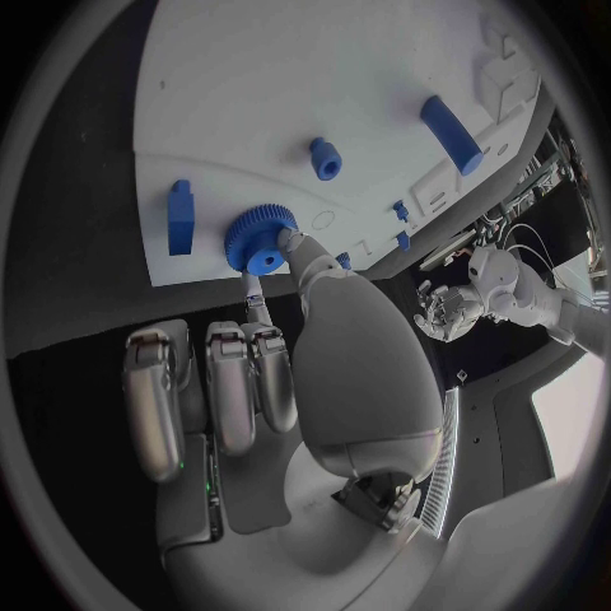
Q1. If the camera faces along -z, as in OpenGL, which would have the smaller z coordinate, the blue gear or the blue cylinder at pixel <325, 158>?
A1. the blue gear

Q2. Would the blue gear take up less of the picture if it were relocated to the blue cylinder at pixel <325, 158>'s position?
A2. no

